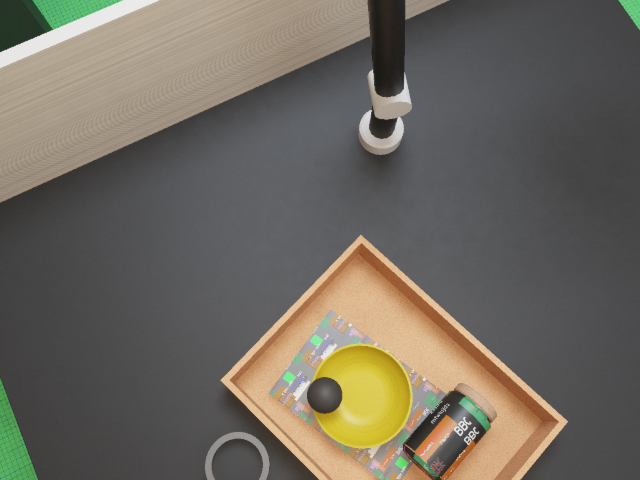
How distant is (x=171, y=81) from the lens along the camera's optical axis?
100.5 cm

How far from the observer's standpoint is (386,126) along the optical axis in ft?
3.402

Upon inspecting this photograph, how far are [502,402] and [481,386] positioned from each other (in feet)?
0.128

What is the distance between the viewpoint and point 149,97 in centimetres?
101.7

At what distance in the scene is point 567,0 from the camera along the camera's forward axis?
119.0cm

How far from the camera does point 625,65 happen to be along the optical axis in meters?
1.157

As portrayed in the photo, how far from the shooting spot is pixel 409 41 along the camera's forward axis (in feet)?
3.834

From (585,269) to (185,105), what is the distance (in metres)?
0.710

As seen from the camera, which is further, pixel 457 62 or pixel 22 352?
pixel 457 62

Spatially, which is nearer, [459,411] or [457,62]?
[459,411]

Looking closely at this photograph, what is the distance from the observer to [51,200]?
1.093 meters

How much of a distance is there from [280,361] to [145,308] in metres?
0.233

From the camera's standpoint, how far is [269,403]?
3.305ft

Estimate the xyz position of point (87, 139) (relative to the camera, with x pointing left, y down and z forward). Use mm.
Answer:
(370, -160, 1042)

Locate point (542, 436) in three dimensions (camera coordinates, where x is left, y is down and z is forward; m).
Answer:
(-0.321, 0.283, 0.943)

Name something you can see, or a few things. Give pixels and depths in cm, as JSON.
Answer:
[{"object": "jar", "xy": [450, 432], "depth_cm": 91.5}]

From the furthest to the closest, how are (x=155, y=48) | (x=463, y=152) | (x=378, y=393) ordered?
(x=463, y=152) → (x=378, y=393) → (x=155, y=48)

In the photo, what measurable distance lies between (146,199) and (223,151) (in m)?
0.152
